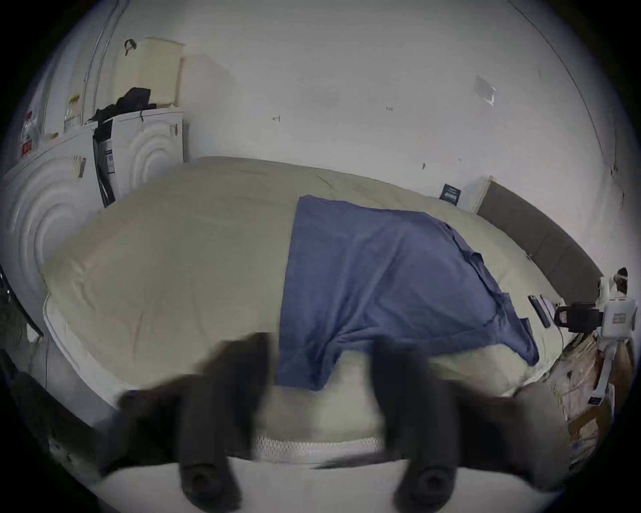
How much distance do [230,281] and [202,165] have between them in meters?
0.845

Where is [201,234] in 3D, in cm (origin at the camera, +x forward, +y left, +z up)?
(34.0, 24.6, 4.6)

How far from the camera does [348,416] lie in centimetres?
15.7

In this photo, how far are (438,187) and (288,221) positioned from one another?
4.050 feet

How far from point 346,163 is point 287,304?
1066 millimetres

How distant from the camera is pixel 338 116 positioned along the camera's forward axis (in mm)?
899

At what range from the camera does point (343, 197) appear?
25.07 inches

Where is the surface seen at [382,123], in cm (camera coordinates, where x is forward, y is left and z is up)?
(91.0, -36.9, 80.2)

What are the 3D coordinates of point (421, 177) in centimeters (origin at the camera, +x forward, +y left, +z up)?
(110.9, -68.8, 54.4)

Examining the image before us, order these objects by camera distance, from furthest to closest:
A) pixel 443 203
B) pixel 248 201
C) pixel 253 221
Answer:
pixel 443 203, pixel 248 201, pixel 253 221

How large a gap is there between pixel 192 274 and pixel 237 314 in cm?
11.3

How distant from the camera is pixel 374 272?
0.349 metres

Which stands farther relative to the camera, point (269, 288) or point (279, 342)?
point (269, 288)

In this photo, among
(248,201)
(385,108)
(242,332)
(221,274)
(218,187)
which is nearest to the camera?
(242,332)

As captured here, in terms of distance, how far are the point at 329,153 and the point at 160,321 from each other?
115.1cm

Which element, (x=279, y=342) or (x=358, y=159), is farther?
(x=358, y=159)

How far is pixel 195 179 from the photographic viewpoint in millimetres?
579

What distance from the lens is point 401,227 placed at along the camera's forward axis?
518mm

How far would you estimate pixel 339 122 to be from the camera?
3.032 ft

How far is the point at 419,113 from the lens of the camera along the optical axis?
2.775 ft

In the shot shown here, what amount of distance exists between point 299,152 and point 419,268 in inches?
39.27

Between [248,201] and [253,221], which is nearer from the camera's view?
[253,221]

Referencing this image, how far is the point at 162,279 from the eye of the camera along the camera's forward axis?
0.238 m
